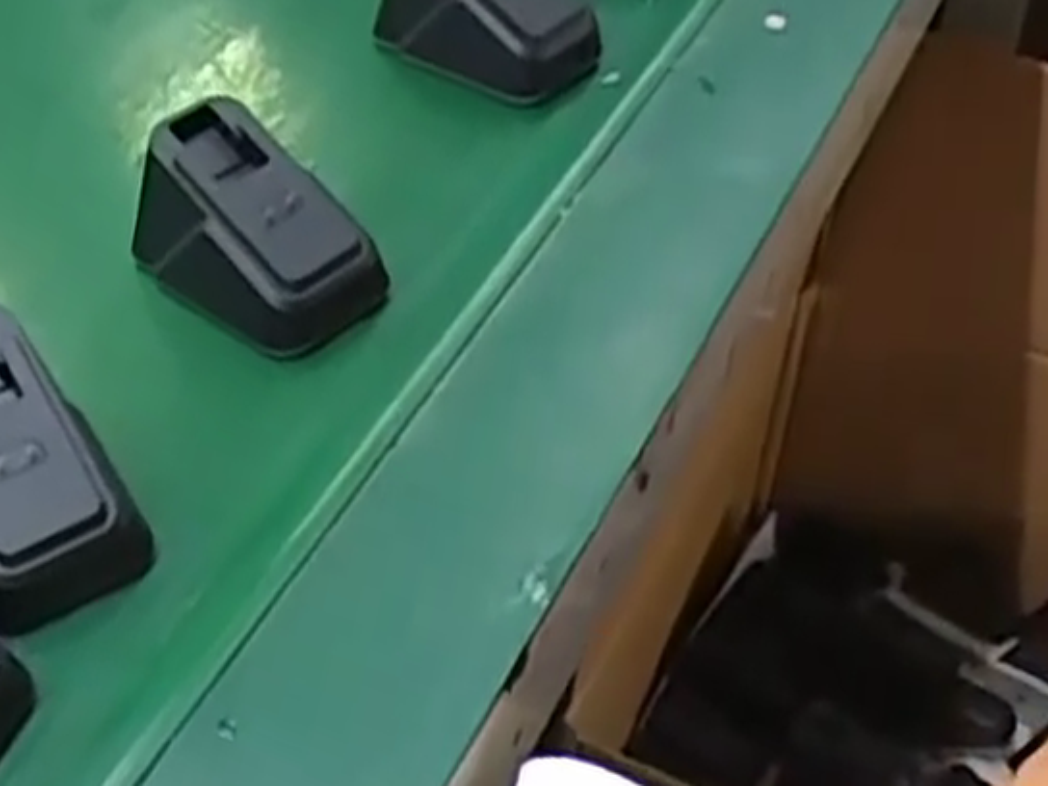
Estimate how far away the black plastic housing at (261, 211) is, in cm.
37.4
